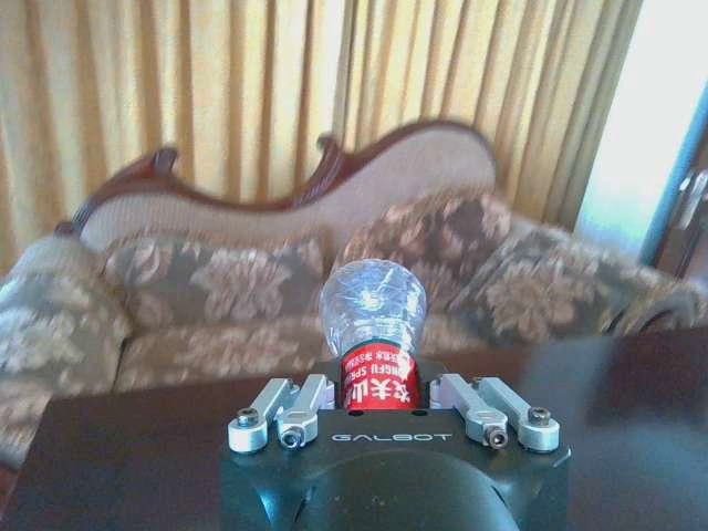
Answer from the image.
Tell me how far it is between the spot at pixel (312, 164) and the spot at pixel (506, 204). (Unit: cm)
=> 91.8 centimetres
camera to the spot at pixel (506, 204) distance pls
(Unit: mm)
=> 1677 millimetres
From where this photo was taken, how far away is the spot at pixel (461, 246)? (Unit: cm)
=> 161.7 centimetres
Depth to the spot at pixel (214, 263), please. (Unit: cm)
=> 135.8 centimetres
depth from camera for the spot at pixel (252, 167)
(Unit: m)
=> 2.071 metres
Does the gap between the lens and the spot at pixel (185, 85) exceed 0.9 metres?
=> yep
